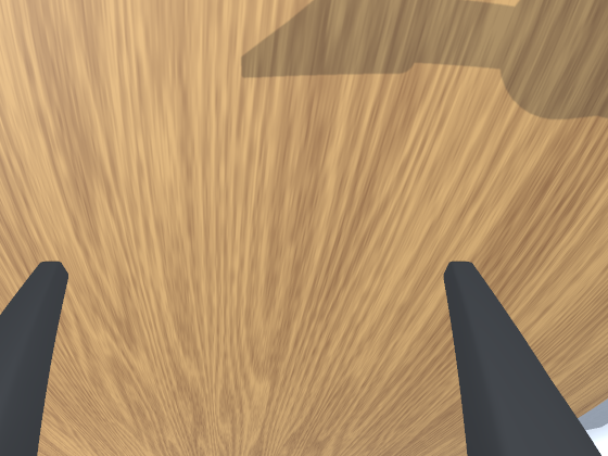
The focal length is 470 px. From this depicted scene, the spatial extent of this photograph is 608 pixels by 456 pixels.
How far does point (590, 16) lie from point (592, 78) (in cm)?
2.6

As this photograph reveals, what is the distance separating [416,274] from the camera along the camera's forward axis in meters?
0.223

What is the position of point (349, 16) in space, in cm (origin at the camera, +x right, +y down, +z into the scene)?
(1.4, -6.1, 12.6)

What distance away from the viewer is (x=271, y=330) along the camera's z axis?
0.852 ft

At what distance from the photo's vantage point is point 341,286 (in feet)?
0.748

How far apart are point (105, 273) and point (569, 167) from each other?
0.219m

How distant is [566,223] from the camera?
0.653 ft

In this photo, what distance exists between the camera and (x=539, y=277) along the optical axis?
23.2 cm

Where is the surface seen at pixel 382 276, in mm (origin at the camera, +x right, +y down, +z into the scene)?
(38, 23, 223)

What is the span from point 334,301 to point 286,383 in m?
0.114

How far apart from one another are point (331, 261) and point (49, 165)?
0.129m

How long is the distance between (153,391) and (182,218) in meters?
0.206

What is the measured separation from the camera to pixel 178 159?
0.164m

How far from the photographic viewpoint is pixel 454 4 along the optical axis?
122 mm

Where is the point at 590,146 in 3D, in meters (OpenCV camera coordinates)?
(0.117, -0.033, 0.164)

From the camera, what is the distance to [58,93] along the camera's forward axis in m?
0.138

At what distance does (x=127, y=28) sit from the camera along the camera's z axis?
12.4 cm
